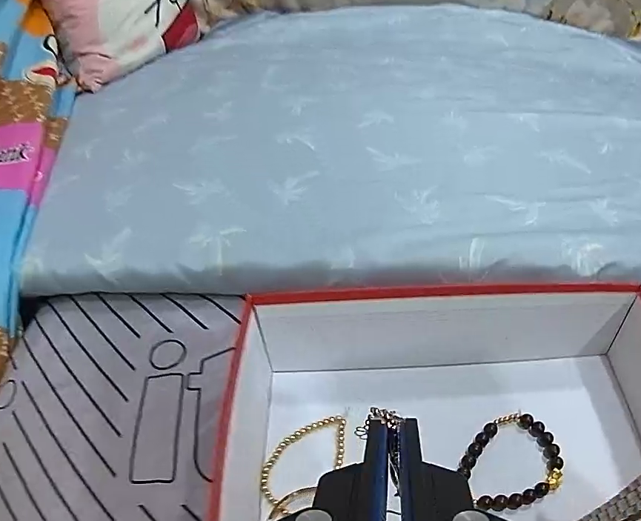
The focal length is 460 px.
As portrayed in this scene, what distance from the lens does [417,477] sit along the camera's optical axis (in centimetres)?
8.9

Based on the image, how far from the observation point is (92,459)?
231 millimetres

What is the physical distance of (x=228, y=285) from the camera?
0.309 m

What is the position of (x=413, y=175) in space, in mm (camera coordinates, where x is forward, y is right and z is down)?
(372, 76, -72)

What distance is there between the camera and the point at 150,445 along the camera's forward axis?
238 mm

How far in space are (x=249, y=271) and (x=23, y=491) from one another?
0.211m

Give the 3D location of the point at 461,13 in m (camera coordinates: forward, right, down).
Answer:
(0.836, 0.274, -0.534)

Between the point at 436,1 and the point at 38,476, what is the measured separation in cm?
103.7

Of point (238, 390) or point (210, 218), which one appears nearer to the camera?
point (238, 390)

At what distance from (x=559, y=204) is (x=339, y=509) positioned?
1.078ft

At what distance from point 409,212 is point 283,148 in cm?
15.1

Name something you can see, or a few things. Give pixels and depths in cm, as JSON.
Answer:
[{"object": "watch", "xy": [637, 493], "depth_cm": 11.8}]

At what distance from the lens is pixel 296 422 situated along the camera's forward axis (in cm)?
24.3

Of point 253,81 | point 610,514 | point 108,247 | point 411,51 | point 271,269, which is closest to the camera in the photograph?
point 610,514

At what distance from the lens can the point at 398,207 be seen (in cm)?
33.6

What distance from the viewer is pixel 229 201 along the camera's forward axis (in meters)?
0.357

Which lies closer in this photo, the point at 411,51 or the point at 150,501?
the point at 150,501

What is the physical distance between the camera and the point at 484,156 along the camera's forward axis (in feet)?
1.302
